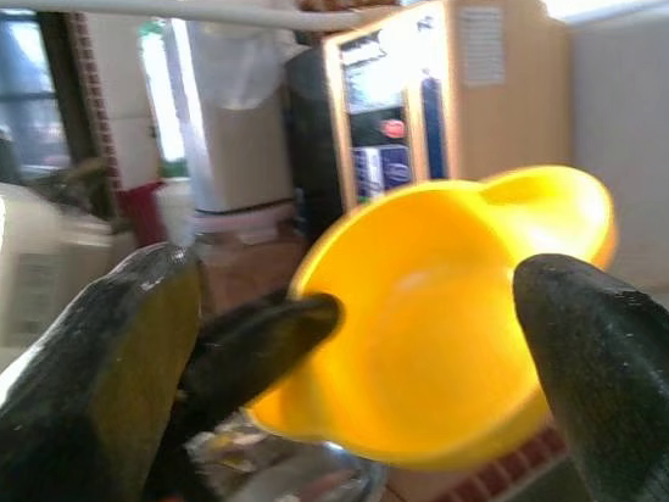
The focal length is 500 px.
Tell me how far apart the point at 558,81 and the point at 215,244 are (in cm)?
34.4

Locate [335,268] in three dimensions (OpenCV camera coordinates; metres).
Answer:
(0.000, 0.008, 0.219)

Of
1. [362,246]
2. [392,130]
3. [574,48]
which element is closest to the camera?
[362,246]

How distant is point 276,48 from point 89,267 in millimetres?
434

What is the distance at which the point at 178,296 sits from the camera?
85 mm

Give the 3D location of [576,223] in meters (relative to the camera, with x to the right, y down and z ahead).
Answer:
(0.083, -0.009, 0.166)

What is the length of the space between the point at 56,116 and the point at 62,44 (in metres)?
0.115

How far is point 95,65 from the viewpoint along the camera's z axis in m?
0.770

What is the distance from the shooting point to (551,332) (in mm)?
84

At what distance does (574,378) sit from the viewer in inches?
3.04

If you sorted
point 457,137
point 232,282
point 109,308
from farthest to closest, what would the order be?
point 232,282 → point 457,137 → point 109,308

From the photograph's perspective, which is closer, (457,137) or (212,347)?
(212,347)

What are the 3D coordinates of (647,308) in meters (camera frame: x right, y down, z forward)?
(0.045, 0.008, 0.070)

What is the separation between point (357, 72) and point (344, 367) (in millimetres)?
265

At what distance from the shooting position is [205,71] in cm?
48.8

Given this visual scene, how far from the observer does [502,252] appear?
0.654 feet

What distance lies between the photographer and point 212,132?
0.490 m

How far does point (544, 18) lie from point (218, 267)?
0.354 m

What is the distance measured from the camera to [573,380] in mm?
78

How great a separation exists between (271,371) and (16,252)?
0.102 m

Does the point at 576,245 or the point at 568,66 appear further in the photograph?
the point at 568,66

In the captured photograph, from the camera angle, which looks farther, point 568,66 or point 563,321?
point 568,66

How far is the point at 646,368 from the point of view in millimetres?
62
